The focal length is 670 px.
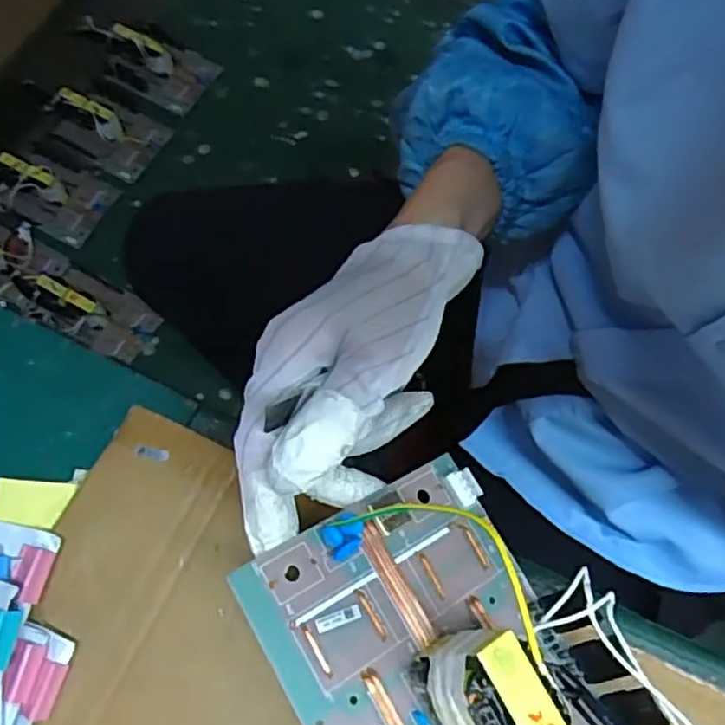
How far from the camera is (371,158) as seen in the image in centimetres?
106.4

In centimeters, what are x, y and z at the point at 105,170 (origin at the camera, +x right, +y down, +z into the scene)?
(-39.0, -29.0, 103.1)

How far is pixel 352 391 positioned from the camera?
0.819 feet

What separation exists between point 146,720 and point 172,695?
0.015 meters

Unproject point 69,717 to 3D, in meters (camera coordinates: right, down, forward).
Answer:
(-0.134, 0.163, 0.299)

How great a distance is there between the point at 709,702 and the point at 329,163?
0.914 metres

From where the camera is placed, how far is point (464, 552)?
0.919 feet

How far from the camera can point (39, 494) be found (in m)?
0.340

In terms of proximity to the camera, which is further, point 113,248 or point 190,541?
point 113,248

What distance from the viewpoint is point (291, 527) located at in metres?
0.259

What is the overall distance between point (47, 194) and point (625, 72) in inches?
36.82

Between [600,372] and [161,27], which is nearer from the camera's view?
[600,372]

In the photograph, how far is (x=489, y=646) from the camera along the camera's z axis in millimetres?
213

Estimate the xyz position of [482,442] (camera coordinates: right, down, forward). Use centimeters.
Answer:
(8.5, 5.7, 47.3)

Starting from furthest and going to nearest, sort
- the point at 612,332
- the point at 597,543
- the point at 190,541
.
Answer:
the point at 597,543, the point at 612,332, the point at 190,541

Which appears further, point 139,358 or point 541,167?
point 139,358

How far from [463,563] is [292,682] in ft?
0.279

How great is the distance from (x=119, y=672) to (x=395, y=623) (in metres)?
0.143

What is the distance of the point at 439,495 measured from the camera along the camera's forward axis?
29.0 cm

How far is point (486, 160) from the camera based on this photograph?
12.88 inches

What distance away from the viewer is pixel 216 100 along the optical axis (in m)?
1.073

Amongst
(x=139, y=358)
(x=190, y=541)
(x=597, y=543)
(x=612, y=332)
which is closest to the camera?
(x=190, y=541)
